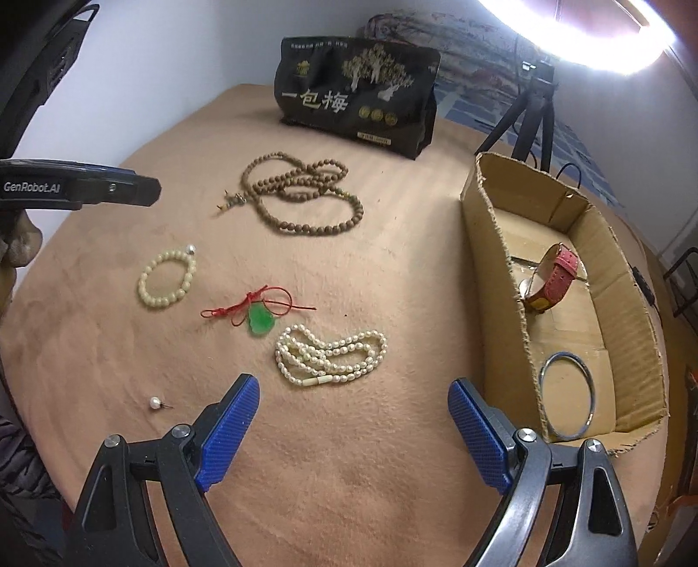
Camera distance of the point at (349,192) in inches? 9.9in, roughly.
How far away from the viewer does the point at (566,204) sit in inches? I'd say 8.7in.
Compute the depth of the point at (220,289) in camera coordinates. Measure in inches. Looks like 7.4in.
What distance is the point at (547,286) from the camera at in inches? The camera is 6.0in from the point at (547,286).
What's the distance to the point at (482,116) from the camera position in inches? Looks like 19.9in.
Is the point at (323,196) less than 4in away from where the picture was taken? No.
The point at (189,196) — depth in inches? 9.6in, roughly.
